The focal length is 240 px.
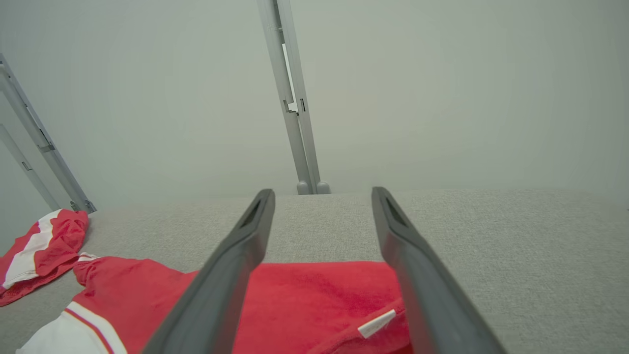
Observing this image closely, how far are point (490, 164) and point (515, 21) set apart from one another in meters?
0.339

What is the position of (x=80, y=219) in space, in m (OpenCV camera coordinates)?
(-0.467, 0.087, 0.467)

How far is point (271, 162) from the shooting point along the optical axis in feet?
2.591

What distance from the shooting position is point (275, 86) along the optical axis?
677 millimetres

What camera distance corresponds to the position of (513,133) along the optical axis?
606mm

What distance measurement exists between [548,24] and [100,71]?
1221 millimetres

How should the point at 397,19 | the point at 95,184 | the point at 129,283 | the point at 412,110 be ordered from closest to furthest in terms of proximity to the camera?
the point at 129,283 < the point at 397,19 < the point at 412,110 < the point at 95,184

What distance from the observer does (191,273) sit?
0.975ft

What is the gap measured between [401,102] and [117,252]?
0.671m

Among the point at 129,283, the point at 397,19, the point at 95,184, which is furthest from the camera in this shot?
the point at 95,184

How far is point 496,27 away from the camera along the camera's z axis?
0.518m

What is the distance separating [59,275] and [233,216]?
0.268 m

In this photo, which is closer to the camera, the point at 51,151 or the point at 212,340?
the point at 212,340

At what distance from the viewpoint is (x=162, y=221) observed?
1.491 feet

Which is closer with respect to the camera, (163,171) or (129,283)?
(129,283)

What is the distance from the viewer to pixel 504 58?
54.0 cm

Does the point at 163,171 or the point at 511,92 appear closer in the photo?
the point at 511,92

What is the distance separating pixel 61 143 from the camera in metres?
0.926

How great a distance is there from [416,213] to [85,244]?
577 mm

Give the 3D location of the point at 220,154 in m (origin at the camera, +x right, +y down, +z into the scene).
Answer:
(-0.314, -0.071, 0.810)

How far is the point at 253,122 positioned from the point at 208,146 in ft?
0.636

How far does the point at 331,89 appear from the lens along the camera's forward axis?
0.642 meters

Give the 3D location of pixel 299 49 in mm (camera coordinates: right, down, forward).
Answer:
(-37, -320, 615)
